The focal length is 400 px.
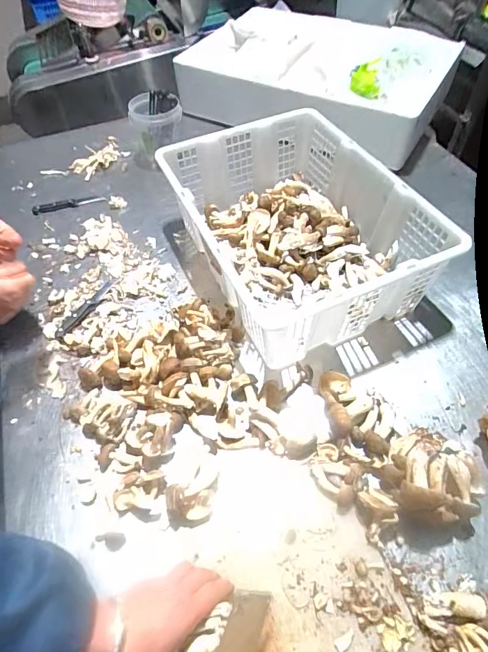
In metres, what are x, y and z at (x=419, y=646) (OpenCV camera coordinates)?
(0.196, 0.358, 0.448)

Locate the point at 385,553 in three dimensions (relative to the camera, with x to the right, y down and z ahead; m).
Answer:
(0.179, 0.287, 0.507)

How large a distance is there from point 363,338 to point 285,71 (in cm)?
111.4

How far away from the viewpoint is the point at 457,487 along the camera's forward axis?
0.51m

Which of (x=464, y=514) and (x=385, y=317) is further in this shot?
(x=385, y=317)

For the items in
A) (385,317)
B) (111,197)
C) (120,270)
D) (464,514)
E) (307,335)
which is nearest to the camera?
(464,514)

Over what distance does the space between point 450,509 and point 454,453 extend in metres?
0.07

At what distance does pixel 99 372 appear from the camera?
0.65 metres

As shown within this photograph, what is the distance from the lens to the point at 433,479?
0.51 meters

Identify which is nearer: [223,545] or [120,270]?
[223,545]

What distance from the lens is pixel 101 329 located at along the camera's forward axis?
723 millimetres

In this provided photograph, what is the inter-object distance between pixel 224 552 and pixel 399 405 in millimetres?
341

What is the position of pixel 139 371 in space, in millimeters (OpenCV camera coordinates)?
(-165, 72, 629)

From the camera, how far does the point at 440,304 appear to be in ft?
2.52

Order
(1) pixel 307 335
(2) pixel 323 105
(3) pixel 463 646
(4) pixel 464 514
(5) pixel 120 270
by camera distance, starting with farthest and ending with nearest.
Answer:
(2) pixel 323 105, (5) pixel 120 270, (1) pixel 307 335, (4) pixel 464 514, (3) pixel 463 646

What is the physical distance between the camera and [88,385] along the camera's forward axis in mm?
649

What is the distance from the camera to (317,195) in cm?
90.6

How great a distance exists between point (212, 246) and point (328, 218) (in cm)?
32.5

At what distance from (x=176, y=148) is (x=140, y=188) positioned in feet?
0.81

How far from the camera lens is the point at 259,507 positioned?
536mm

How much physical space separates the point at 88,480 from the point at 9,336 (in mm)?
336

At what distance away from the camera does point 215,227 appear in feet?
2.89

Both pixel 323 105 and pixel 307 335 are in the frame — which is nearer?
pixel 307 335
